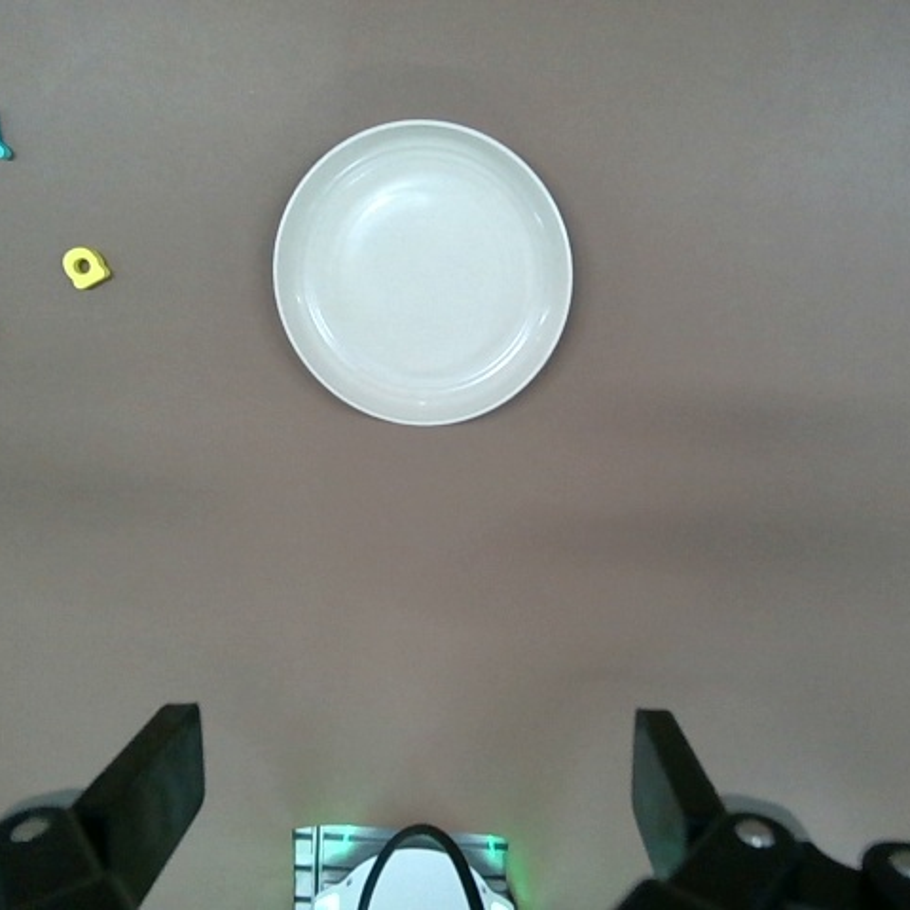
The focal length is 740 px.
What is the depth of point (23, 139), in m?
0.479
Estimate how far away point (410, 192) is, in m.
0.488
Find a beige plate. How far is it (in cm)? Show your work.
Pixel: (423, 272)
Edge pixels: (423, 120), (423, 425)
Size in pixels = 425 − 120 = 305 px
Physical size ≈ 20.0 cm
Distance from the camera = focal length × physical size ÷ size in pixels = 740 × 20.0 ÷ 305 = 48.5 cm
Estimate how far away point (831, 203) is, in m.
0.497
